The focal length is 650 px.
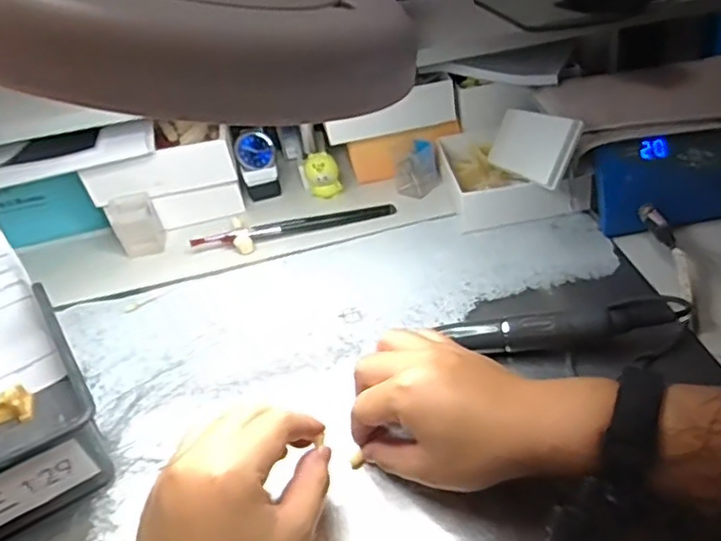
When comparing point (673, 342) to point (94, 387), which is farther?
point (94, 387)

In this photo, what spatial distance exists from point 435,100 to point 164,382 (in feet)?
1.222

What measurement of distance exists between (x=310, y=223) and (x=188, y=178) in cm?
12.3

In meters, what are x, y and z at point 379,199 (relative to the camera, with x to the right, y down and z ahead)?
(0.023, -0.072, 0.685)

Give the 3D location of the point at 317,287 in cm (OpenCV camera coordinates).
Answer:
(-3.4, 1.7, 58.4)

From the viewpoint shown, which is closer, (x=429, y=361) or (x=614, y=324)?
(x=429, y=361)

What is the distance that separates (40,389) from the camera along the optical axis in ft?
1.735

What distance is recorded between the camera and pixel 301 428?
0.373m

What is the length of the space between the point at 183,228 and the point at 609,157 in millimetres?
426

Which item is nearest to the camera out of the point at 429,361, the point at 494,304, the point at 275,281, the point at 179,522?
the point at 179,522

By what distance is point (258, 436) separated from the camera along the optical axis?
34.8 cm

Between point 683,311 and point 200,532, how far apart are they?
0.360m

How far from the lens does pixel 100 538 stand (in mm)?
419

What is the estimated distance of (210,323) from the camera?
0.572m

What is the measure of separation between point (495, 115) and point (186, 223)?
33.5cm

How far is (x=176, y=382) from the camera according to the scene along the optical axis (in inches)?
20.42

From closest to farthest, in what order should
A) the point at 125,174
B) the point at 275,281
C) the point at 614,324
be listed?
the point at 614,324 → the point at 275,281 → the point at 125,174

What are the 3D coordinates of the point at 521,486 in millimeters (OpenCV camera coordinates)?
(90, 121, 348)

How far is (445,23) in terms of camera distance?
0.685m

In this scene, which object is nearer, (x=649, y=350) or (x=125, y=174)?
(x=649, y=350)

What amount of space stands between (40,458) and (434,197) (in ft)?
1.338

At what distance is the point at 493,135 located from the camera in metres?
0.674

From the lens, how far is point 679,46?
709 millimetres
